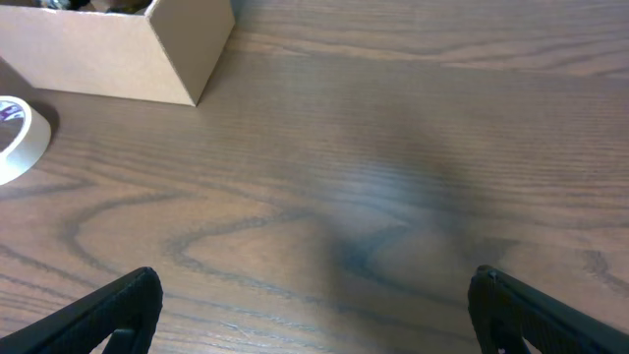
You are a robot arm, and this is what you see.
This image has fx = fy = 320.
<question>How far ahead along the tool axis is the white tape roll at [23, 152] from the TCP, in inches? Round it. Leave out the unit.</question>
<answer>8</answer>
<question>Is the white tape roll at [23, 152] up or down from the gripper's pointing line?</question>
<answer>down</answer>
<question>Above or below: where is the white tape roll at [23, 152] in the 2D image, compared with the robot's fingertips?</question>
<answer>above</answer>
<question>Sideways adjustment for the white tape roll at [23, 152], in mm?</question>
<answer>263 to the left</answer>
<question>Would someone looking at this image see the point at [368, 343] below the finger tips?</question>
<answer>yes</answer>
